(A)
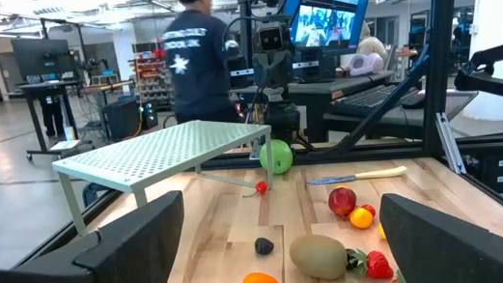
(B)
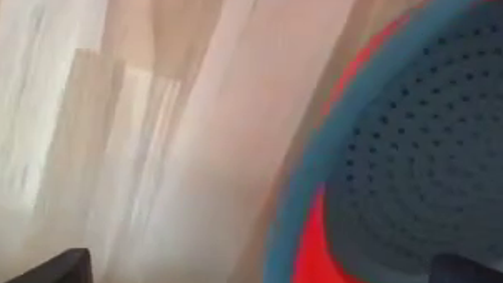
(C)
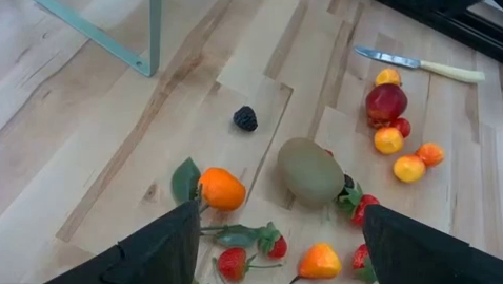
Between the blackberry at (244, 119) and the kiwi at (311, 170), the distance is 8.9 centimetres.
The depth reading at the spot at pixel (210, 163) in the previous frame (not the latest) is 21.6 centimetres.
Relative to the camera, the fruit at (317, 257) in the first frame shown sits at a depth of 37.8 centimetres.
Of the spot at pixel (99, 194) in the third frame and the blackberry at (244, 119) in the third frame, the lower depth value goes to the spot at pixel (99, 194) in the third frame.
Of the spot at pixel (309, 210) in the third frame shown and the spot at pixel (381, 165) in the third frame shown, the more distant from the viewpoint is the spot at pixel (381, 165) in the third frame shown.
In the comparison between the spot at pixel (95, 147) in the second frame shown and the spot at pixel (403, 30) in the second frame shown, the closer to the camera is the spot at pixel (403, 30) in the second frame shown.
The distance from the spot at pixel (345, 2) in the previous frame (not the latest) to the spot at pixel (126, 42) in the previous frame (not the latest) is 8.0 centimetres.
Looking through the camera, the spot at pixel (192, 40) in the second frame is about 19.6 centimetres away.
